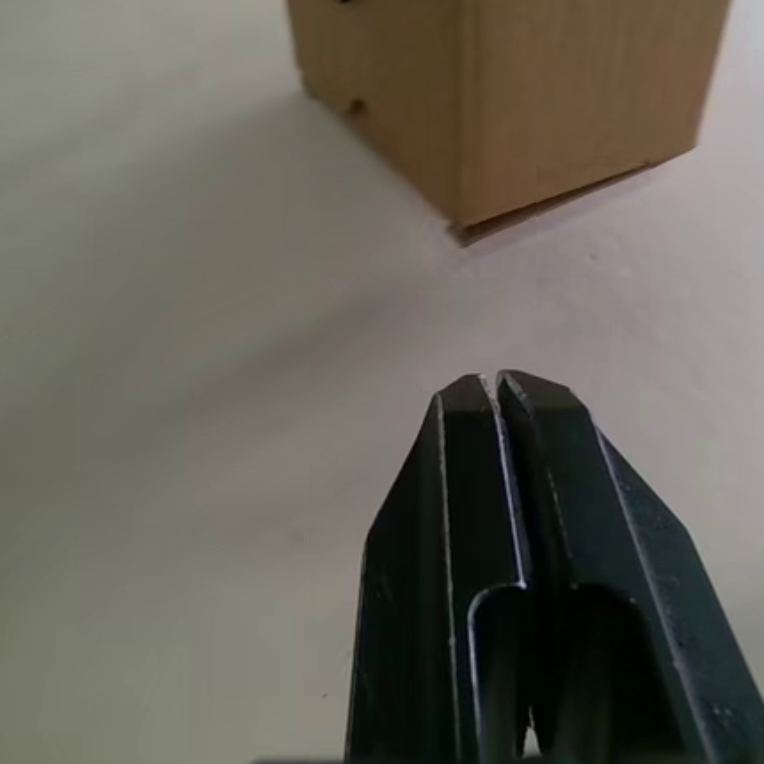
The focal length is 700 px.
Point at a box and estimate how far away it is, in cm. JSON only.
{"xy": [519, 70], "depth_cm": 14.9}
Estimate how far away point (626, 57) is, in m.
0.159
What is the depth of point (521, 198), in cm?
17.7
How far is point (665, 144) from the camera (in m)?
0.187
